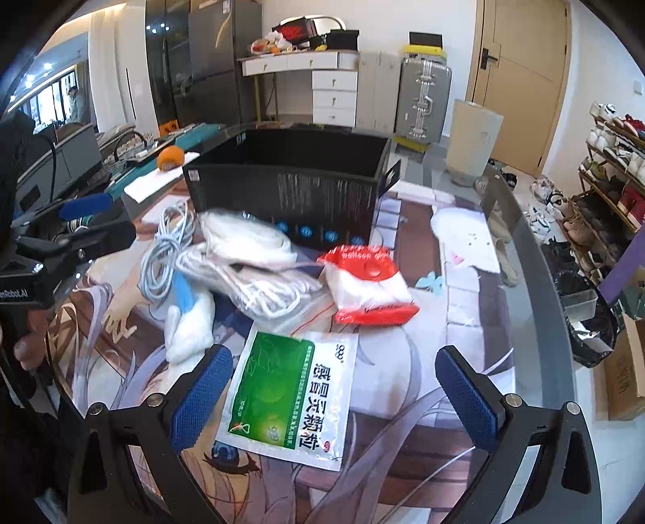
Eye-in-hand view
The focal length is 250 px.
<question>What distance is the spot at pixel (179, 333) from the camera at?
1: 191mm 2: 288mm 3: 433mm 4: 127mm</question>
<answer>4</answer>
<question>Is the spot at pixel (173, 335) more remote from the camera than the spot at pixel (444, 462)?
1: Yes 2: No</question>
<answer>1</answer>
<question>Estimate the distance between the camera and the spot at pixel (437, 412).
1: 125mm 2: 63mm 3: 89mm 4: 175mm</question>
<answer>1</answer>
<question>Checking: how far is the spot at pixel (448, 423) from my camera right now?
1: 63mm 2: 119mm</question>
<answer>2</answer>
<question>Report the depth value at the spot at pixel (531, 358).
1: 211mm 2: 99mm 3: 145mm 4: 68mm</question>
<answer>3</answer>
